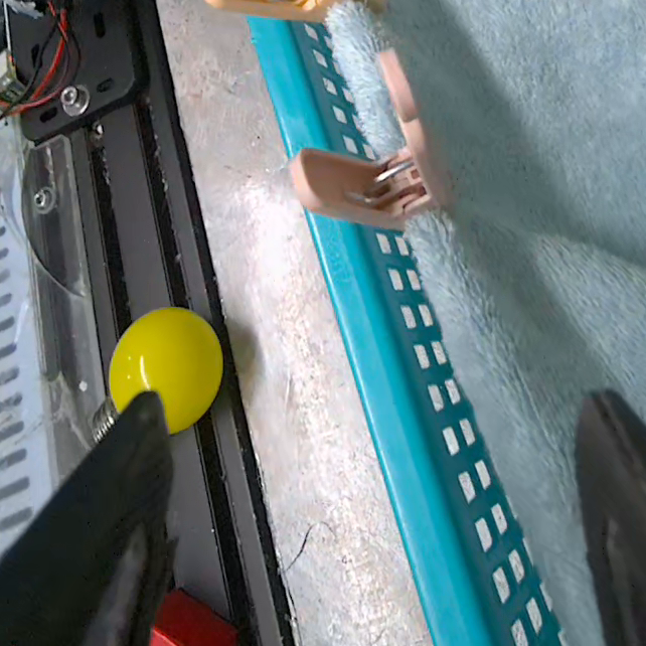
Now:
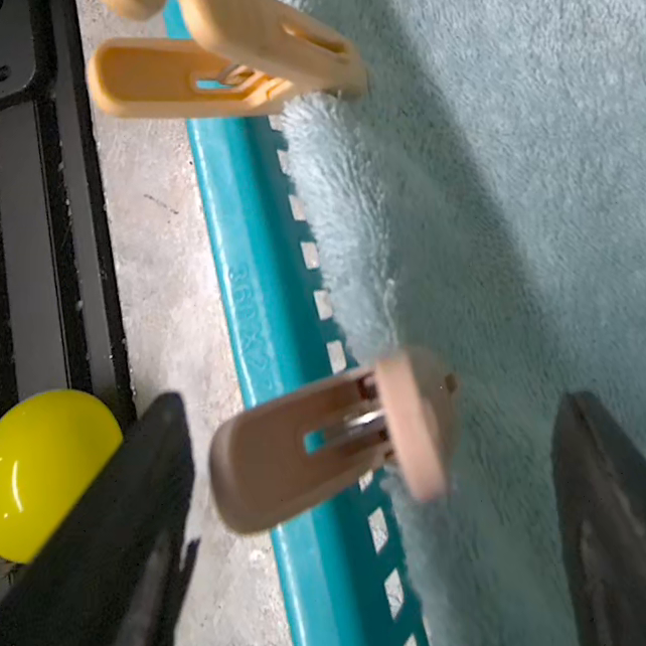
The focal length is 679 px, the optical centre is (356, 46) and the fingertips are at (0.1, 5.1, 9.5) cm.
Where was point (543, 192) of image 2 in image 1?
[516, 90]
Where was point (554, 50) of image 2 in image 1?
out of view
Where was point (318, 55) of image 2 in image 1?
out of view
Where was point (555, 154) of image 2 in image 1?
[522, 63]
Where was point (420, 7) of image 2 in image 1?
out of view
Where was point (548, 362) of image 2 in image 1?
[532, 203]
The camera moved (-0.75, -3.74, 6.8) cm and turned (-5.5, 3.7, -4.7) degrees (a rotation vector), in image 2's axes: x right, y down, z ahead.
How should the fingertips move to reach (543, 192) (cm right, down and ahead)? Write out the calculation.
Same point in image 1: (516, 90)
Lens distortion: small
With the camera's turn undone = (516, 90) rotated by (5.5, -3.7, 4.7) degrees = (469, 36)
Parallax in y = 36 − 192 = -156 px
Pixels from centre = 36 − 46 = -10 px
Depth = (focal length × move down − pixels from centre × move ahead) ÷ parallax = (679 × (-3.74) − (-10) × 6.8) ÷ (-156) = (-2539.46 − (-68)) ÷ (-156) = -2471.46 ÷ (-156) = 15.8 cm
Right of the camera ≈ 4.3 cm
Down from the camera ≈ 3.2 cm
Offset = (right, down, depth) − fingertips = (4.3, 3.2, 15.8) − (0.1, 5.1, 9.5) = (4.2, -1.9, 6.3) cm
Between the fingers? no
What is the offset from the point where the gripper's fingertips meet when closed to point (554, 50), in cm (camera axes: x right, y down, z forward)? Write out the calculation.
Same point in image 1: out of view, so can't triangulate
Depth by eye ≈ 17.6 cm
Right of the camera = (x − centre x) × depth ÷ focal length = (554 − 356) × 17.6 ÷ 679 = 5.1 cm
Down from the camera = (y − centre y) × depth ÷ focal length = (50 − 46) × 17.6 ÷ 679 = 0.1 cm
Offset = (right, down, depth) − fingertips = (5.1, 0.1, 17.6) − (0.1, 5.1, 9.5) = (5.0, -5.0, 8.1) cm
Between the fingers? no
